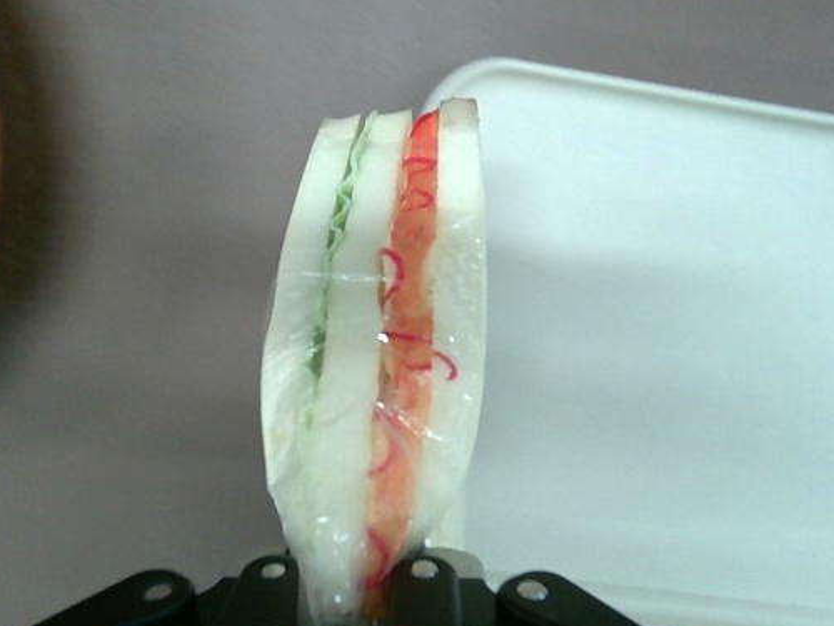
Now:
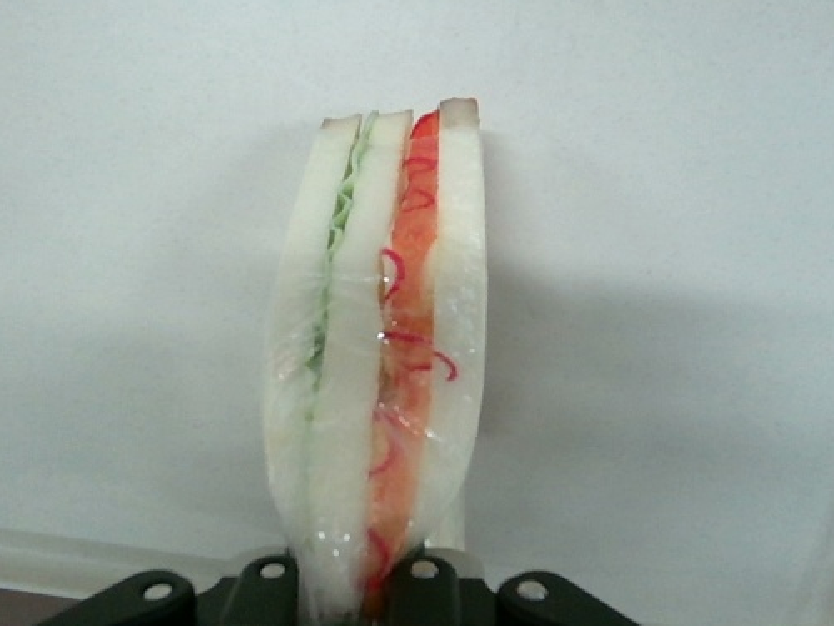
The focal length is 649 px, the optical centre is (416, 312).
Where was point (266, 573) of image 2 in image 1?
on the gripper
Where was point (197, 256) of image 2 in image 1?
[621, 370]
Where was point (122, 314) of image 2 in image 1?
[558, 411]
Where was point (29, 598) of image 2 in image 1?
hidden
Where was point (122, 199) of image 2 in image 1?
[572, 331]
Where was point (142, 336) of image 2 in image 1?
[571, 426]
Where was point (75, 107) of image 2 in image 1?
[549, 268]
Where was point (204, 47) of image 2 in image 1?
[649, 227]
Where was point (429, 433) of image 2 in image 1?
moved
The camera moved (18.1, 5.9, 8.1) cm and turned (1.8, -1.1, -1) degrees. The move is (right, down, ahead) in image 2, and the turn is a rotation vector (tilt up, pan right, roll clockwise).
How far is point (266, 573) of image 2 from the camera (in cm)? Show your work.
Match in image 1: it moves with the camera, so can't triangulate
Depth ≈ 11.7 cm
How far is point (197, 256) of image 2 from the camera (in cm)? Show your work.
Match in image 1: (621, 370)
Lens distortion: small
Corrected for the turn = (621, 370) rotated by (-1.8, 1.1, 1) degrees = (634, 395)
Parallax in x = 634 - 197 = 437 px
Pixels from centre = 634 - 416 = 218 px
Depth = (focal length × move right - pixels from centre × move ahead) / parallax = (649 × 18.1 - 218 × 8.1) / 437 = (11746.9 - 1765.8) / 437 = 9981.1 / 437 = 22.8 cm
